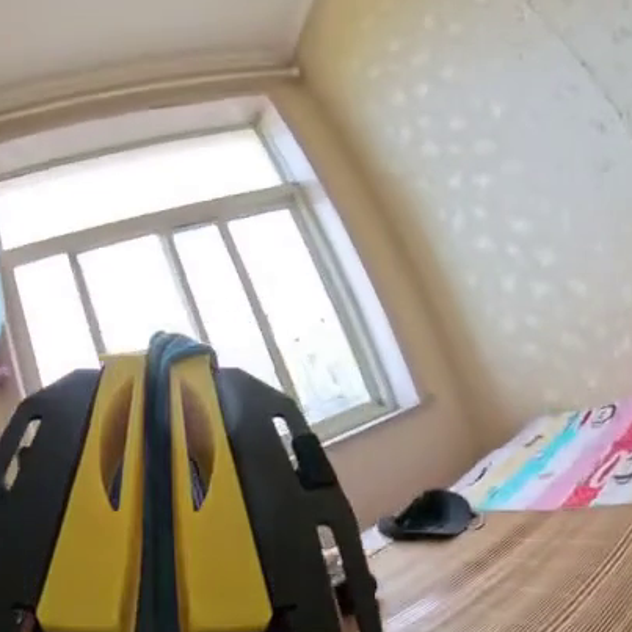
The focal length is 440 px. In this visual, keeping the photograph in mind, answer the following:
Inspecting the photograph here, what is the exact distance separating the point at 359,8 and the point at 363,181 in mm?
949

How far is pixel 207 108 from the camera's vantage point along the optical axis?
243.1 cm

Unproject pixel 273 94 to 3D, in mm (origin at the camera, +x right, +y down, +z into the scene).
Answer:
(-181, -1356, 2581)

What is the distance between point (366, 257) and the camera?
2.316m

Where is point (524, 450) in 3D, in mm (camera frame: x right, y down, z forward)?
(813, 466, 1587)

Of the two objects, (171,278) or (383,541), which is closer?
(383,541)

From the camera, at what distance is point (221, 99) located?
95.39 inches

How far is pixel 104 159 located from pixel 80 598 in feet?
8.580

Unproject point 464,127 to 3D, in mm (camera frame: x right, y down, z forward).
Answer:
(703, -816, 1899)

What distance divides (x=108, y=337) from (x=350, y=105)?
71.97 inches

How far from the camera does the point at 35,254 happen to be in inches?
71.38

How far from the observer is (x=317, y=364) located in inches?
86.47

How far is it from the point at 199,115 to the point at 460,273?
1682mm

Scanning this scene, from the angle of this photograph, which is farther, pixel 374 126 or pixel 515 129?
pixel 374 126

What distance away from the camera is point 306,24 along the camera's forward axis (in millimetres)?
2485

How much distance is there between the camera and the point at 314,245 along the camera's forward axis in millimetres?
2446

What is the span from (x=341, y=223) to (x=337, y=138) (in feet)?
2.022

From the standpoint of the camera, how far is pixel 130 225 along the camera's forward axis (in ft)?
6.823

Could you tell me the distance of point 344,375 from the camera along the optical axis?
2235 mm

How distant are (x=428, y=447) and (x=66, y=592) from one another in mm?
2153

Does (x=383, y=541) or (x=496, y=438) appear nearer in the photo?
(x=383, y=541)
